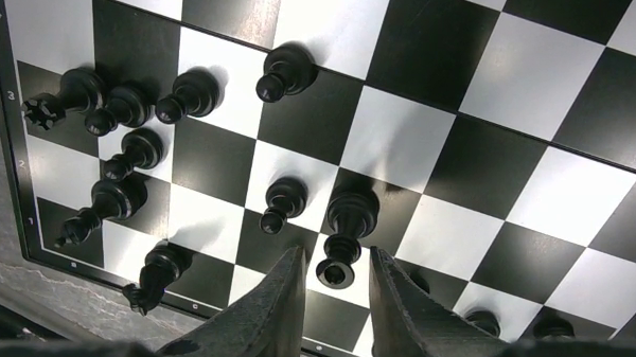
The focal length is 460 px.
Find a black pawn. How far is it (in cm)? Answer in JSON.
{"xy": [289, 70], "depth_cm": 14.2}
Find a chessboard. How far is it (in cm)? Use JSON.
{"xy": [548, 97], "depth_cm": 14.0}
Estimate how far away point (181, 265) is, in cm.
20.3
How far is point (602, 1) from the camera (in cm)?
12.4
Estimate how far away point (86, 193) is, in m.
0.197
